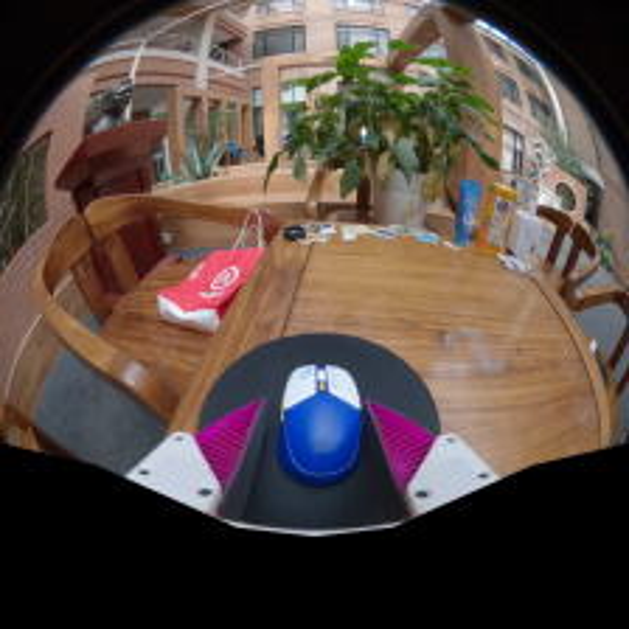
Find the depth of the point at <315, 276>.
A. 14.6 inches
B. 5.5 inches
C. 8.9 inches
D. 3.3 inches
A
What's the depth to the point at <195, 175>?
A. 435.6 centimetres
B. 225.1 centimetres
B
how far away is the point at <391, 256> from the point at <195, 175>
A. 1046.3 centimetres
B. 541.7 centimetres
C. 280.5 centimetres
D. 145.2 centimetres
C
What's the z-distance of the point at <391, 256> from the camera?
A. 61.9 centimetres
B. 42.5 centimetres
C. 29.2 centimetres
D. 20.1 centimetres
B
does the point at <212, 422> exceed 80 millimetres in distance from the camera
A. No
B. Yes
B
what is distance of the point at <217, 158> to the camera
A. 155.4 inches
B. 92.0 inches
B
